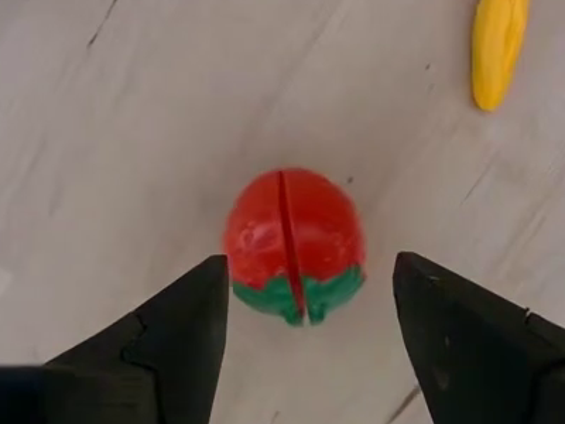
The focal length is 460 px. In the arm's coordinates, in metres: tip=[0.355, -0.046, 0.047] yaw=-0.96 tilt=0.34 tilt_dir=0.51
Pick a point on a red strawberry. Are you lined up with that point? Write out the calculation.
Red strawberry: pixel (295, 245)
Where the gripper would land: (298, 268)
Offset right in the image ≈ 0.000 m
Offset up in the image ≈ 0.006 m
Image right, in the arm's axes = (cos(yaw), sin(yaw)) = (cos(-0.96), sin(-0.96)) = (0.574, -0.819)
Image up, in the arm's axes = (-sin(yaw), cos(yaw)) = (0.819, 0.574)
Move = offset right × image right + offset up × image up = 0.000 × (0.574, -0.819) + 0.006 × (0.819, 0.574) = (0.005, 0.003) m
Target = tip + move = (0.355, -0.046) + (0.005, 0.003) = (0.360, -0.043) m
Distance to move = √(0.005² + 0.003²) = 0.006 m
Lined up (within 0.02 m)? 0.006 < 0.02, so yes
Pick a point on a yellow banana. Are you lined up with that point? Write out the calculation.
Yellow banana: pixel (503, 19)
Where the gripper would land: (298, 268)
Offset right in the image ≈ 0.069 m
Offset up in the image ≈ 0.075 m
Image right, in the arm's axes = (cos(yaw), sin(yaw)) = (cos(-0.96), sin(-0.96)) = (0.574, -0.819)
Image up, in the arm's axes = (-sin(yaw), cos(yaw)) = (0.819, 0.574)
Move = offset right × image right + offset up × image up = 0.069 × (0.574, -0.819) + 0.075 × (0.819, 0.574) = (0.101, -0.013) m
Target = tip + move = (0.355, -0.046) + (0.101, -0.013) = (0.456, -0.059) m
Distance to move = √(0.101² + (-0.013)²) = 0.102 m
Lined up (within 0.02 m)? 0.102 ≥ 0.02, so no
